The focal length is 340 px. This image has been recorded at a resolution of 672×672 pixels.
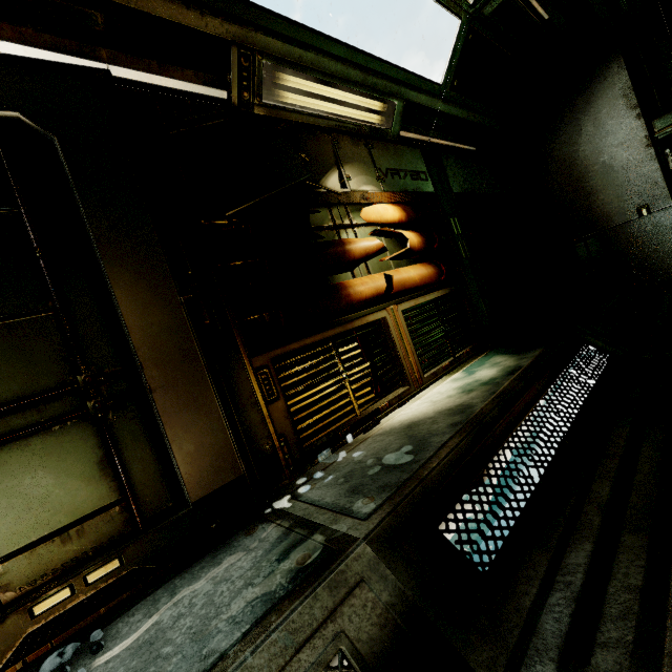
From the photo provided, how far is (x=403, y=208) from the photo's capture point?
368 cm

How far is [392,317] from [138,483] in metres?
2.34

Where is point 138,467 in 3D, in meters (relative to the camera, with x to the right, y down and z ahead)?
(-0.99, 0.66, 1.69)

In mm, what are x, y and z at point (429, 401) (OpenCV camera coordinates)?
(803, 561, 2871)

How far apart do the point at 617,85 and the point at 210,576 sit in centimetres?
825

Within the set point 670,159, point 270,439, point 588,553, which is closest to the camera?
point 588,553

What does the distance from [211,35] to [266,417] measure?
8.41ft

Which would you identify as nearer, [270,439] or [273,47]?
[270,439]

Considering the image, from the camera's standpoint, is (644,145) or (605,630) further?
(644,145)

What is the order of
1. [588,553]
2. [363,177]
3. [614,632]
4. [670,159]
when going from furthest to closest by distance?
[670,159]
[363,177]
[588,553]
[614,632]

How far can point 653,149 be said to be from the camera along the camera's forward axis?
5.35 meters

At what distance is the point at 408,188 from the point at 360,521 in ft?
11.6

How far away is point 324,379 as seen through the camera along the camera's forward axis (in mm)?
2748

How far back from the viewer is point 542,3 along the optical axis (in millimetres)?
3904

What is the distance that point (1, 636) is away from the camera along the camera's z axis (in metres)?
1.32

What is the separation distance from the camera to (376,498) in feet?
5.45

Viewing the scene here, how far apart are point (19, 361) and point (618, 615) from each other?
2.61m

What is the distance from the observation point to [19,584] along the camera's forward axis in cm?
139

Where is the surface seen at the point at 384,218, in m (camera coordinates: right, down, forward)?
(0.50, -1.20, 3.45)

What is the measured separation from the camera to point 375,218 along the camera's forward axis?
11.0 ft

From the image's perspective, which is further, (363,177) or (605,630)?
(363,177)

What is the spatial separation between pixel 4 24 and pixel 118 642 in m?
2.85

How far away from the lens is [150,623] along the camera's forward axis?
1.34 meters
